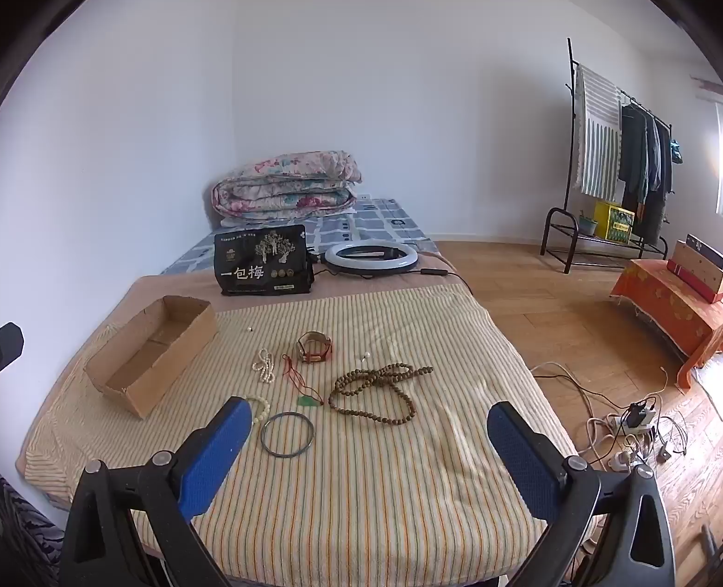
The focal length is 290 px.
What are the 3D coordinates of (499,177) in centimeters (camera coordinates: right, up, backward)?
(97.4, 85.2, -175.9)

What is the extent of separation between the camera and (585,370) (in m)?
0.79

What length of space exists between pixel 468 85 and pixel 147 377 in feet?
7.08

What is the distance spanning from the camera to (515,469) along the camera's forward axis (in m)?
0.07

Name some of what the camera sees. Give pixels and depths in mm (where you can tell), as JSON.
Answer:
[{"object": "open cardboard box", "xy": [152, 352], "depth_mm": 448}, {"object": "white bead string", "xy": [264, 365]}, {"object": "dark bangle", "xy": [287, 434]}, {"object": "cream bead bracelet", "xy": [261, 408]}, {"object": "clothes rack", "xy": [570, 134]}, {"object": "striped cloth", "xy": [388, 495], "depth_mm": 245}]

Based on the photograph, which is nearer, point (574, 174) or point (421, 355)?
point (421, 355)

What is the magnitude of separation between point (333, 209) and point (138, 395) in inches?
48.26

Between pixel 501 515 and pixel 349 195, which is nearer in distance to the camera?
pixel 501 515

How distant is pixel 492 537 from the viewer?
183 mm

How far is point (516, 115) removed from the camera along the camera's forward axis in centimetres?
152.2

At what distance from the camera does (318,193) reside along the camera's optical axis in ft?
4.40

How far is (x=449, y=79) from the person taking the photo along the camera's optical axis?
142.9 centimetres

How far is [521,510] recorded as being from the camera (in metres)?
0.20

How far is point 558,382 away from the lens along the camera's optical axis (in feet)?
2.49

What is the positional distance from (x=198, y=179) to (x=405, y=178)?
1.26 metres

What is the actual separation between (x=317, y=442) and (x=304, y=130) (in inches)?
70.26

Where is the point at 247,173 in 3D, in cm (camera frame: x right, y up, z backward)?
(-54.9, 58.9, -121.5)

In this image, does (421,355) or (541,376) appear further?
(541,376)
